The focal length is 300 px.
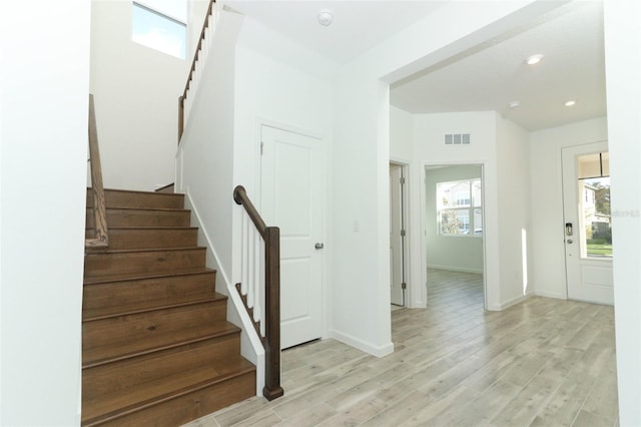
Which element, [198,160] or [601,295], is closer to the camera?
[198,160]

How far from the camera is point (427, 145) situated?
4492 millimetres

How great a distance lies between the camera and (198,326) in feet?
7.59

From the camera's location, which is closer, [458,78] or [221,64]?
[221,64]

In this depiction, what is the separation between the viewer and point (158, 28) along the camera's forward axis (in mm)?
4922

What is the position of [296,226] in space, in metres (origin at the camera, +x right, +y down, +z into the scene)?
(-0.23, 0.12, 2.98)

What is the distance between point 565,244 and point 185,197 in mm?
5685

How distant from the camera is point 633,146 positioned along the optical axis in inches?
49.9

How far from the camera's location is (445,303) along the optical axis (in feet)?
15.0

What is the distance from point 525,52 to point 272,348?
3494mm

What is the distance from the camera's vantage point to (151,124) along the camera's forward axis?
475cm

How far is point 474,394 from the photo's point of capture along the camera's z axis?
2.10 metres

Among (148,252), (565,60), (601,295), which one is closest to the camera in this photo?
(148,252)

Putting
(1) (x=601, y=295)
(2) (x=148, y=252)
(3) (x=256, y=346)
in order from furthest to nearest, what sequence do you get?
(1) (x=601, y=295) → (2) (x=148, y=252) → (3) (x=256, y=346)

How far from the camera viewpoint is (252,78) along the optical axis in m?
2.71

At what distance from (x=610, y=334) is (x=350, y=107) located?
12.0 feet

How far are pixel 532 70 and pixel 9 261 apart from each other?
14.2 feet

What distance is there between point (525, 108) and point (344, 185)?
10.3ft

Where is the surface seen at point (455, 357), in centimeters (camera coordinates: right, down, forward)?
(119, 127, 268)

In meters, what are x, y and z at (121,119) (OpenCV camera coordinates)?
(-2.93, -1.38, 4.48)

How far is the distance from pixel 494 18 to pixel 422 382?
2582mm

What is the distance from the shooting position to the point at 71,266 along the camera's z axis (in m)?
0.98

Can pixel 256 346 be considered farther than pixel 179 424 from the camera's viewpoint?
Yes
